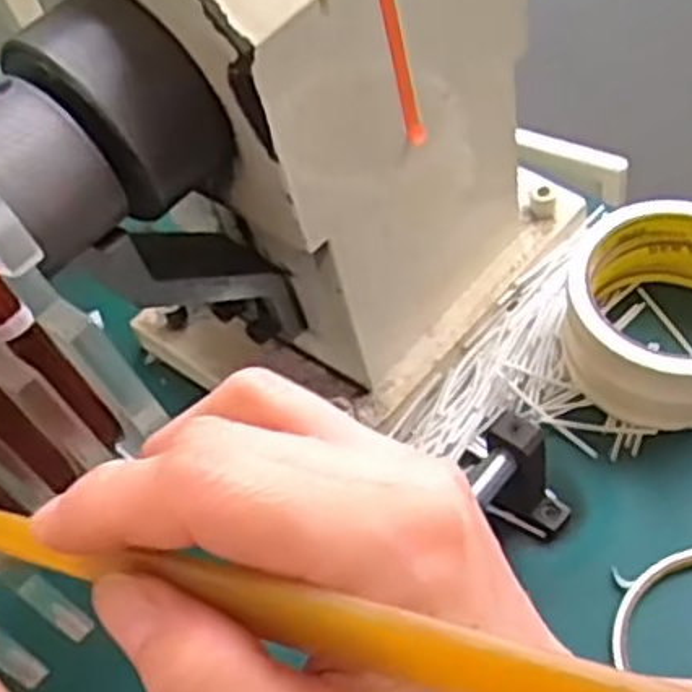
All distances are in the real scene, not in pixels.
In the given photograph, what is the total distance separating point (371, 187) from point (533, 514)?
0.465 ft

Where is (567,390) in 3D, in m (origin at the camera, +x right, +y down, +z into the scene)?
(0.099, 0.019, 0.430)

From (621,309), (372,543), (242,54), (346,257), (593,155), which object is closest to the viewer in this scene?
(372,543)

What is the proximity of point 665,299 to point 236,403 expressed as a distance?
307 mm

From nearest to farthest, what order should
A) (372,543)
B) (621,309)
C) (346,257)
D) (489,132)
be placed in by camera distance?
(372,543) < (346,257) < (489,132) < (621,309)

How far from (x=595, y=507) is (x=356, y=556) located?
9.81 inches

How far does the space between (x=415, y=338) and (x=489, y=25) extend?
13.2 centimetres

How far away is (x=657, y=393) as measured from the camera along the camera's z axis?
0.39 metres

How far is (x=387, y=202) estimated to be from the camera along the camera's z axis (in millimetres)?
379

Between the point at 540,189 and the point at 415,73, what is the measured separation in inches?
5.43

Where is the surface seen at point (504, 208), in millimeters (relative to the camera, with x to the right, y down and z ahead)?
(72, -61, 448)

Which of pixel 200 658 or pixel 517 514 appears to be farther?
pixel 517 514

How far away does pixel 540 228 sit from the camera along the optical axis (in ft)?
1.54

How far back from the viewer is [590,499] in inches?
15.37

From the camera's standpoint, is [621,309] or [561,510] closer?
[561,510]

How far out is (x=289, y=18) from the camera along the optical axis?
29.7 cm

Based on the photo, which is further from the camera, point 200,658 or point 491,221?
point 491,221

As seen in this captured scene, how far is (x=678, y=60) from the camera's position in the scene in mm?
1231

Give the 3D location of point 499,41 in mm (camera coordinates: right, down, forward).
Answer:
(60, -114, 386)

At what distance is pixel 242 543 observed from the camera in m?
0.17

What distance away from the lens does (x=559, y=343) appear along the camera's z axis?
17.37 inches

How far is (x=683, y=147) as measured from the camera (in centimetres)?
125.9

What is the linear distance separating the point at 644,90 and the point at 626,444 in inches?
37.81
